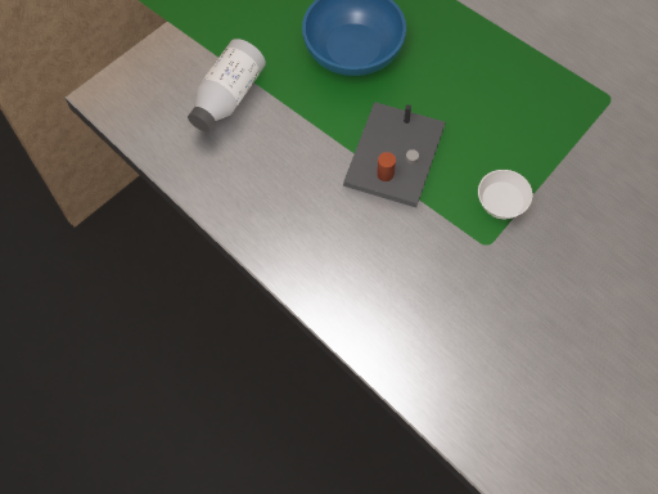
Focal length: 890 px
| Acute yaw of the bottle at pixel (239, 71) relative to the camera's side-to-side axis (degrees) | 62 |
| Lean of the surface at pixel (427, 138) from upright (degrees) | 90 |
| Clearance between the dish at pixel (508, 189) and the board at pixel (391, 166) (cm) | 6.2 |
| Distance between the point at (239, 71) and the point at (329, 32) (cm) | 14.5 |
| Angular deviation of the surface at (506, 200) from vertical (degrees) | 90 |
